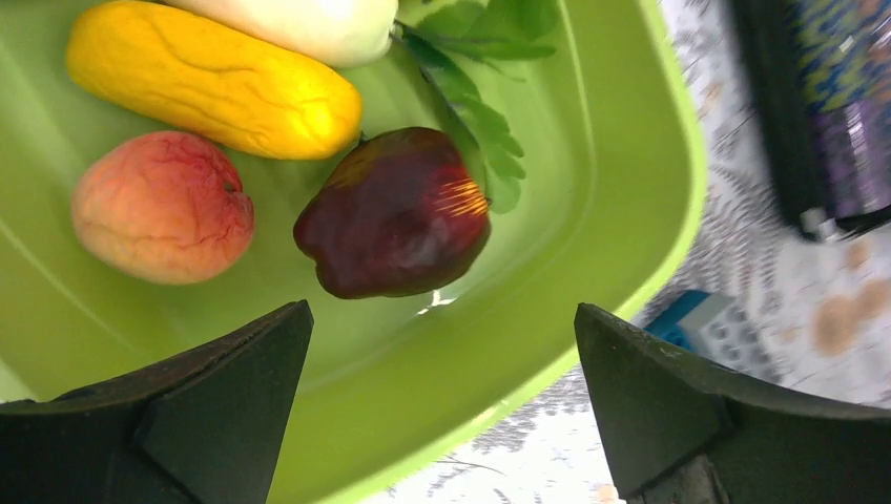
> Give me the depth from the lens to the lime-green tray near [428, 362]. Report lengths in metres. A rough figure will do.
0.23 m
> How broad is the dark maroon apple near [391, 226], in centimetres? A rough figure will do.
7 cm
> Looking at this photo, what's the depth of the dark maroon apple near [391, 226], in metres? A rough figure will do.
0.18 m
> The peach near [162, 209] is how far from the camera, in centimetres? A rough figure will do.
17 cm
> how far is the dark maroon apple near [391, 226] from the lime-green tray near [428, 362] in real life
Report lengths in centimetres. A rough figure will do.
8 cm
